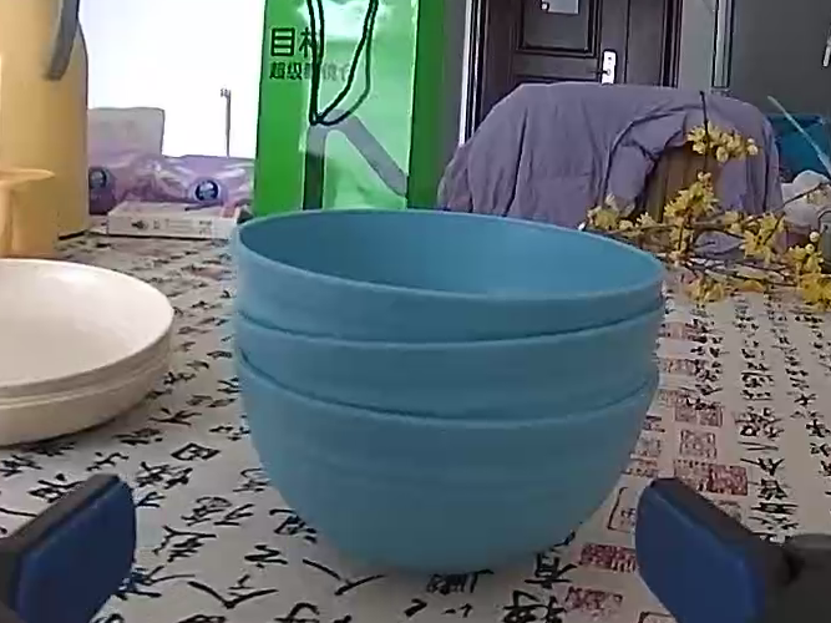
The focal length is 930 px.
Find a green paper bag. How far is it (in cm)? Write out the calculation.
Pixel: (348, 122)
Edge pixels: (259, 91), (443, 98)
Size in pixels = sqrt((443 - 259)**2 + (98 - 91)**2) = 184 px
Actual size ~ 18.5 cm
Distance = focal length * actual size / size in pixels = 930 * 18.5 / 184 = 93.5 cm
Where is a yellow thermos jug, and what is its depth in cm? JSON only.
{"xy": [23, 55], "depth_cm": 79.9}
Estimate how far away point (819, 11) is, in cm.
293.7
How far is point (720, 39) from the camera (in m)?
3.141
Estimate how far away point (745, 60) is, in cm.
309.6
